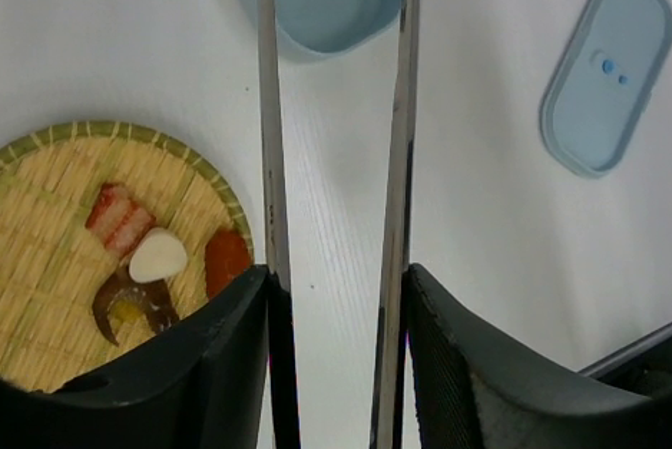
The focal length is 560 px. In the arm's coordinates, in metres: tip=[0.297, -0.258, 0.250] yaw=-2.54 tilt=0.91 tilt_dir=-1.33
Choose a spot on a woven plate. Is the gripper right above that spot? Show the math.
Woven plate: pixel (16, 270)
Where the gripper would land: (196, 224)
Offset right in the image ≈ -0.103 m
Offset up in the image ≈ -0.023 m
Image right, in the arm's axes = (cos(yaw), sin(yaw)) = (cos(-2.54), sin(-2.54)) = (-0.824, -0.566)
Image up, in the arm's axes = (-sin(yaw), cos(yaw)) = (0.566, -0.824)
Move = offset right × image right + offset up × image up = -0.103 × (-0.824, -0.566) + (-0.023) × (0.566, -0.824) = (0.072, 0.077) m
New position = tip + move = (0.297, -0.258) + (0.072, 0.077) = (0.369, -0.181) m
Distance to move = √(0.072² + 0.077²) = 0.105 m
Lined up (within 0.02 m)? 0.105 ≥ 0.02, so no
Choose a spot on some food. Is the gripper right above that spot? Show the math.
Food: pixel (227, 248)
Where the gripper would land: (196, 224)
Offset right in the image ≈ 0.016 m
Offset up in the image ≈ -0.015 m
Image right, in the arm's axes = (cos(yaw), sin(yaw)) = (cos(-2.54), sin(-2.54)) = (-0.824, -0.566)
Image up, in the arm's axes = (-sin(yaw), cos(yaw)) = (0.566, -0.824)
Move = offset right × image right + offset up × image up = 0.016 × (-0.824, -0.566) + (-0.015) × (0.566, -0.824) = (-0.022, 0.003) m
New position = tip + move = (0.297, -0.258) + (-0.022, 0.003) = (0.275, -0.255) m
Distance to move = √((-0.022)² + 0.003²) = 0.022 m
Lined up (within 0.02 m)? 0.022 ≥ 0.02, so no
